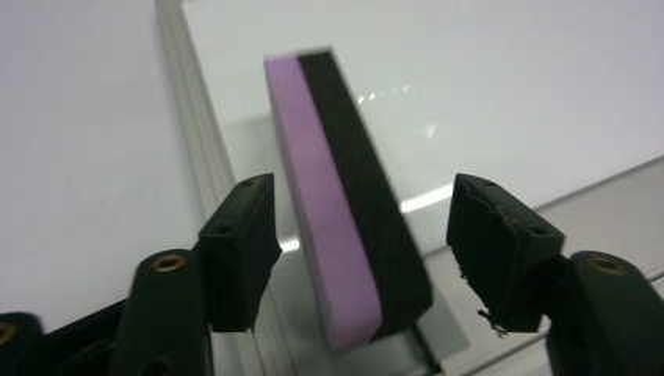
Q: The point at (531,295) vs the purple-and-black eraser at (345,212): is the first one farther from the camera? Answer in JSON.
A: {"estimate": false}
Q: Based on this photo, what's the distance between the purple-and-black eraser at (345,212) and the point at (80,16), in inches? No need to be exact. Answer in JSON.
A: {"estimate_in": 11}
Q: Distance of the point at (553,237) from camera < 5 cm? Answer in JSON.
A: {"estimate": false}
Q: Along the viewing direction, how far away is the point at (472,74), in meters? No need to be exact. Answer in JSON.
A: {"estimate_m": 0.21}
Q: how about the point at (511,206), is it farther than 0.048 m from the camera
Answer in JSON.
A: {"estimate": true}
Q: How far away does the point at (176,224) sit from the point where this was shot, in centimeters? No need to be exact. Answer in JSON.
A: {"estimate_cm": 16}
